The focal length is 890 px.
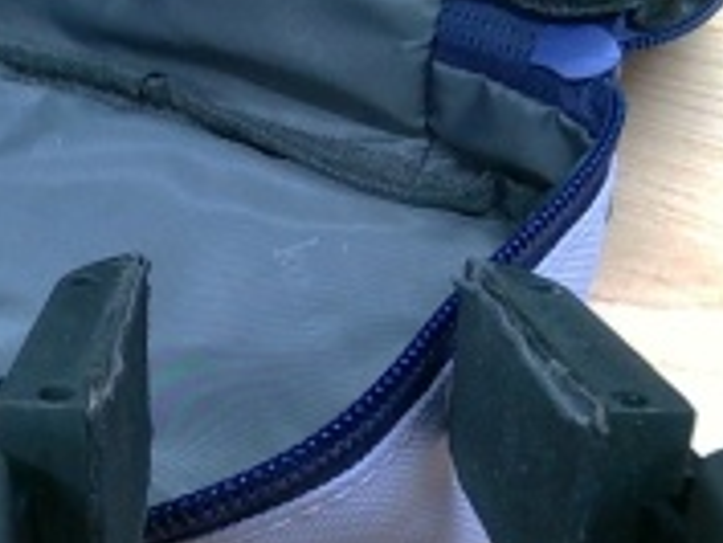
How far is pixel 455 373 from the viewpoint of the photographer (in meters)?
0.095

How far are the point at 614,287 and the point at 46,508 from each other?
12.1 cm

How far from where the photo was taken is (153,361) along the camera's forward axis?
5.63 inches

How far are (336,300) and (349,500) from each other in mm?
63

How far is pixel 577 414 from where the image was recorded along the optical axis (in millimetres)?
75

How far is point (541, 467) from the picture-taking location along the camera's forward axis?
8.0cm

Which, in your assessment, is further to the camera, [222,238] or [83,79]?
[83,79]

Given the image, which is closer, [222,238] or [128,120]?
[222,238]

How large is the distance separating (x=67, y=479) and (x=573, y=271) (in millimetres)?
74

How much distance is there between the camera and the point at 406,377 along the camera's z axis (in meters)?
0.092

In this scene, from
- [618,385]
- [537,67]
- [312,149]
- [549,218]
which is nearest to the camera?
[618,385]

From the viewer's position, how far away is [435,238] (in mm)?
163

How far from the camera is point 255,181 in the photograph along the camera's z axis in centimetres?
17.3

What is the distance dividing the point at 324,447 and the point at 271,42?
0.338ft

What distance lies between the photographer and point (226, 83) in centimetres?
18.4

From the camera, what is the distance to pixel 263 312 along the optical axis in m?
0.153

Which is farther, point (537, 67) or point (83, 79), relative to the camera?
point (83, 79)

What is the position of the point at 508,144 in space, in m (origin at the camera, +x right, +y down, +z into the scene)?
(0.024, -0.022, 0.159)

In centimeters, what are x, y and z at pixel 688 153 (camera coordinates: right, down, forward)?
(6.4, -2.3, 18.8)

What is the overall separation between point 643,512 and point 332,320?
82 millimetres

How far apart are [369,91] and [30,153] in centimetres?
7.2

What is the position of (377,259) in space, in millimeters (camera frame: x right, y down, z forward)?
(2, -2, 160)

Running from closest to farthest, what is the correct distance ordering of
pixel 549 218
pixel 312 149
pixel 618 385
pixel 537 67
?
pixel 618 385
pixel 549 218
pixel 537 67
pixel 312 149
